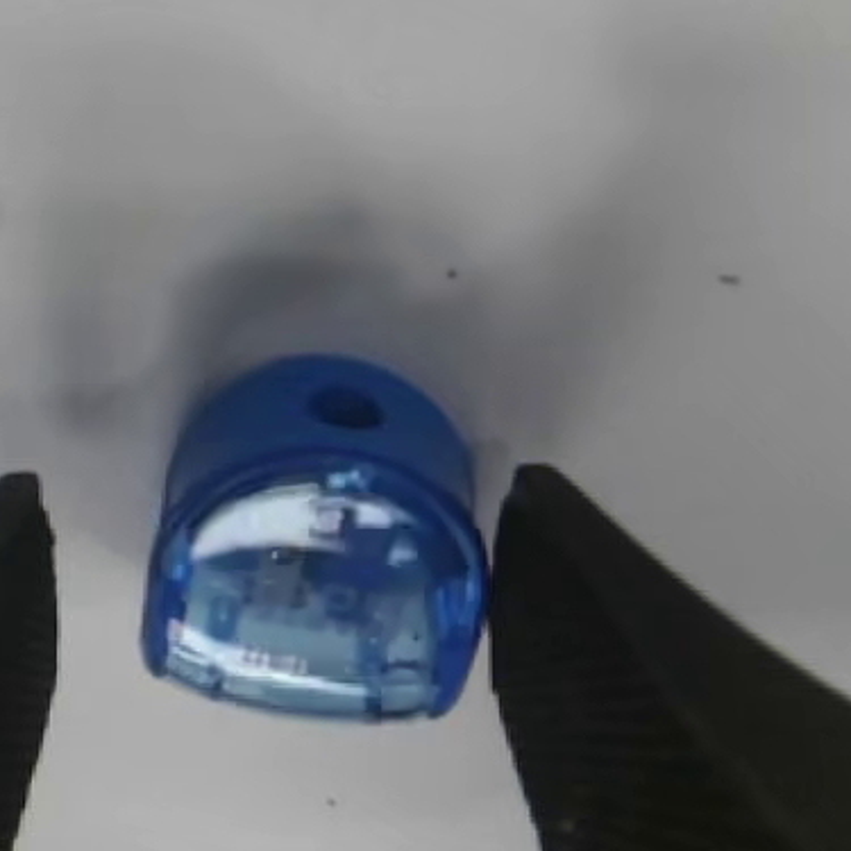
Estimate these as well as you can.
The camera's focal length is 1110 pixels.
fingertips—the sharpener distance in cm? Digits only.

0.9

